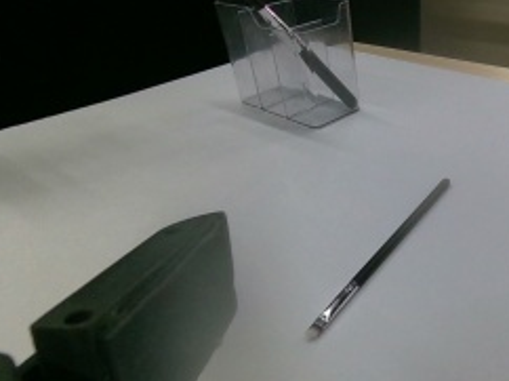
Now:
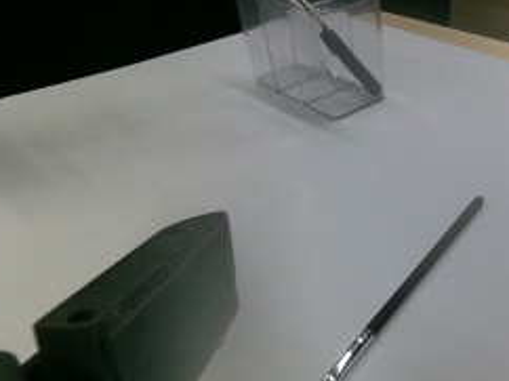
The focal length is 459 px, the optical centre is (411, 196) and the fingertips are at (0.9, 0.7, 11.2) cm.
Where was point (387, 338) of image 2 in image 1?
[370, 291]
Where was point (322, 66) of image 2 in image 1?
[304, 87]
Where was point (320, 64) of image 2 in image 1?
[302, 85]
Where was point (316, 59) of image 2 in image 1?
[298, 82]
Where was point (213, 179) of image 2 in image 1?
[206, 183]
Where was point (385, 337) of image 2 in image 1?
[368, 290]
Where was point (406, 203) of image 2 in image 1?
[382, 189]
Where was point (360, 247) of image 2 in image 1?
[343, 224]
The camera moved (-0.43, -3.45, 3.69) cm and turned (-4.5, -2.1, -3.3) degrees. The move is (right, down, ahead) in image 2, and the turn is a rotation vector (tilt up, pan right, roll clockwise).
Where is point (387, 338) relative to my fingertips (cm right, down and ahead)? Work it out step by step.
Same point in image 1: (370, 291)
Lens distortion: small
Without the rotation = (370, 291) rotated by (4.5, 2.1, 3.3) degrees = (383, 252)
Parallax in y = 252 - 338 = -86 px
Pixels from centre = 252 - 196 = 56 px
Depth = (focal length × move down - pixels from centre × move ahead) / parallax = (459 × (-3.45) - 56 × 3.69) / (-86) = (-1583.55 - 206.64) / (-86) = -1790.19 / (-86) = 20.8 cm
Right of the camera = (x - centre x) × depth / focal length = (387 - 411) × 20.8 / 459 = -1.1 cm
Down from the camera = (y - centre y) × depth / focal length = (338 - 196) × 20.8 / 459 = 6.4 cm
From the fingertips = (right, down, depth) - fingertips = (-1.1, 6.4, 20.8) - (0.9, 0.7, 11.2) = (-2.0, 5.7, 9.6) cm
Would closing now pinch that exact spot? no
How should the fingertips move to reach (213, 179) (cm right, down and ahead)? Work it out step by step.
Same point in image 1: (206, 183)
Lens distortion: small
Without the rotation = (206, 183) rotated by (4.5, 2.1, 3.3) degrees = (227, 136)
Parallax in y = 136 - 179 = -43 px
Pixels from centre = 136 - 196 = -60 px
Depth = (focal length × move down - pixels from centre × move ahead) / parallax = (459 × (-3.45) - (-60) × 3.69) / (-43) = (-1583.55 - (-221.4)) / (-43) = -1362.15 / (-43) = 31.7 cm
Right of the camera = (x - centre x) × depth / focal length = (213 - 411) × 31.7 / 459 = -13.7 cm
Down from the camera = (y - centre y) × depth / focal length = (179 - 196) × 31.7 / 459 = -1.2 cm
From the fingertips = (right, down, depth) - fingertips = (-13.7, -1.2, 31.7) - (0.9, 0.7, 11.2) = (-14.6, -1.9, 20.5) cm
Would closing now pinch that exact spot? no
